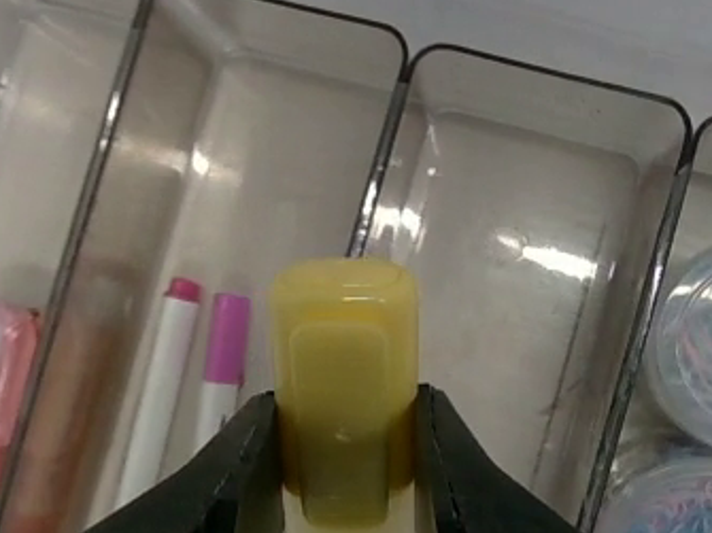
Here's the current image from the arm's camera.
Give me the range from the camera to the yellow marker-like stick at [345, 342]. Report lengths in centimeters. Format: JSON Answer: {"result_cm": 12.7}
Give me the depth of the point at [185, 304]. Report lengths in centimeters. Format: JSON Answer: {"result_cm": 28.7}
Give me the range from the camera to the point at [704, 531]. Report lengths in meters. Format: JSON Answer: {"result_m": 0.217}
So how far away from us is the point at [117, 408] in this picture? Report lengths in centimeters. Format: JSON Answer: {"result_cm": 28.9}
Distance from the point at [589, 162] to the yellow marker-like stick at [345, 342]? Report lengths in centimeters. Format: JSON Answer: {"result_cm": 17.1}
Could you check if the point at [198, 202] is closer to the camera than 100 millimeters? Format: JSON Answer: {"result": false}
